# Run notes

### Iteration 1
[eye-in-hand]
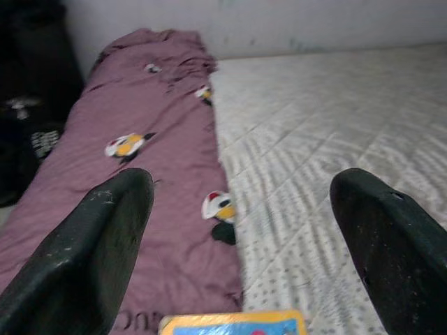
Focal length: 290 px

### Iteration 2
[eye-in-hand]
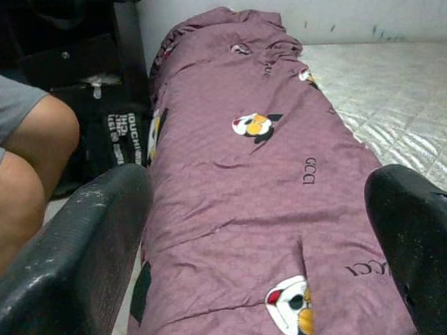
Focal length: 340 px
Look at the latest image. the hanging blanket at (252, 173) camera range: 65.7 centimeters
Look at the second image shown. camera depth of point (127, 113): 109.5 centimeters

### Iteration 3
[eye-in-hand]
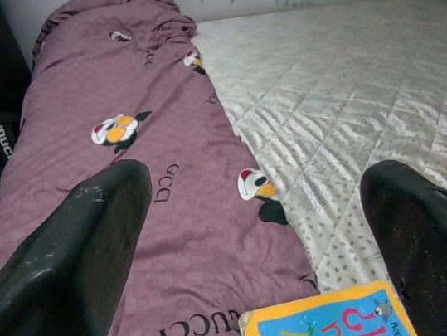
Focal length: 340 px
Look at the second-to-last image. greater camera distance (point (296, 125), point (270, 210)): Point (296, 125)
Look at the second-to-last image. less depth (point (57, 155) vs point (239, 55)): Point (57, 155)
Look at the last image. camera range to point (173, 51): 93.9 centimeters
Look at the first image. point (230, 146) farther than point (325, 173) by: 10.2 centimeters
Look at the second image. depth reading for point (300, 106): 86.3 centimeters
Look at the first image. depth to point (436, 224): 6.4 centimeters
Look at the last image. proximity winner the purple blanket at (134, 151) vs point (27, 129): The purple blanket at (134, 151)
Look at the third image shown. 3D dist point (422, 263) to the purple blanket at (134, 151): 59.3 centimeters
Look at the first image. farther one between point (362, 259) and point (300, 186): Point (300, 186)
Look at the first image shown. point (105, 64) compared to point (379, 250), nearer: Point (379, 250)
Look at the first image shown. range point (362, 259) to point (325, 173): 56.5 centimeters
